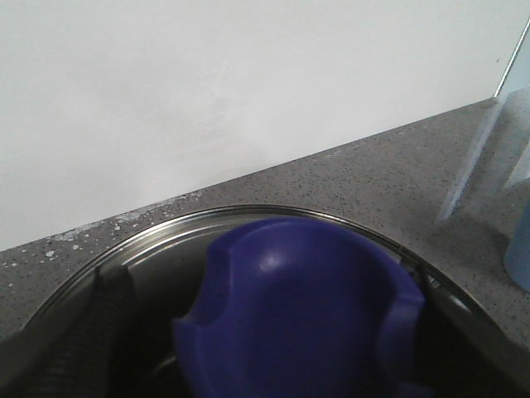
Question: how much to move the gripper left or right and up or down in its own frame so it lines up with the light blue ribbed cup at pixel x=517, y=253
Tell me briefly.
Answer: Move 22.1 cm to the right and 11.0 cm down.

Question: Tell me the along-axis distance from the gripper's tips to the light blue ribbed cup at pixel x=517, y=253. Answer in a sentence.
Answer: To be level with the light blue ribbed cup at pixel x=517, y=253, the gripper must still advance 21.2 cm.

